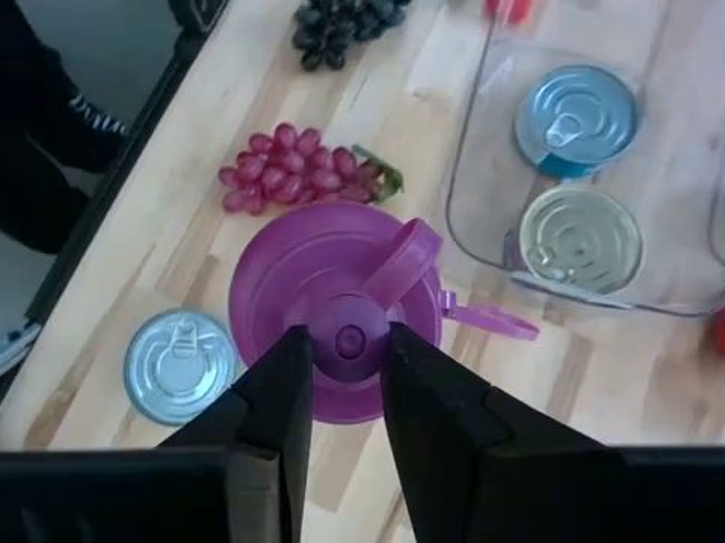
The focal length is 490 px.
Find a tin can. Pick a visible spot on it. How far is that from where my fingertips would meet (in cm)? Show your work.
Where the fingertips would meet: at (357, 352), depth ≈ 10.9 cm
Tin can: at (182, 353), depth ≈ 36.1 cm
Forward = object depth − fingertip depth = 36.1 − 10.9 = 25.2 cm
Right of the fingertips ≈ -10.4 cm
Down from the fingertips ≈ 4.4 cm
Distance = √(forward² + right² + down²) = √(25.2² + (-10.4)² + 4.4²) = 27.6 cm
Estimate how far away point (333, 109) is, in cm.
43.0
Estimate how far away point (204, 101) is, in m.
0.438
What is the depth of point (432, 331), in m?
0.116
